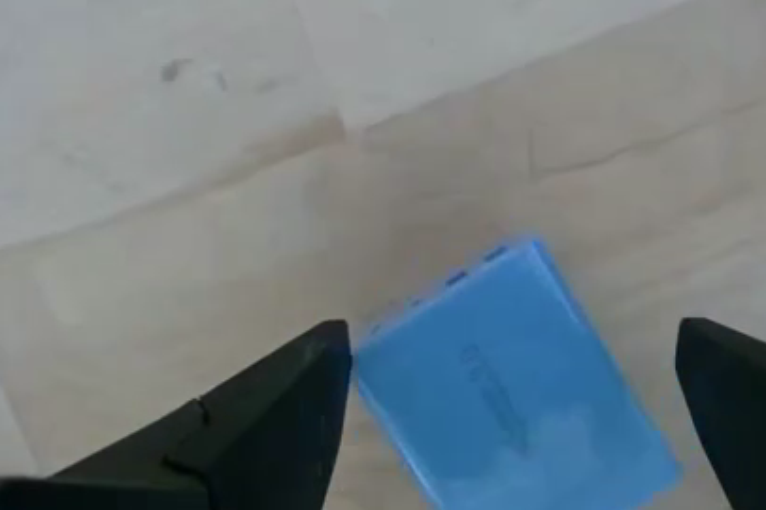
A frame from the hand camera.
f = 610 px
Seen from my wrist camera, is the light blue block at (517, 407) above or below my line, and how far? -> Move 0.9 cm down.
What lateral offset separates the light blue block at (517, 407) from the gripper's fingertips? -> Roughly 0.1 cm right.
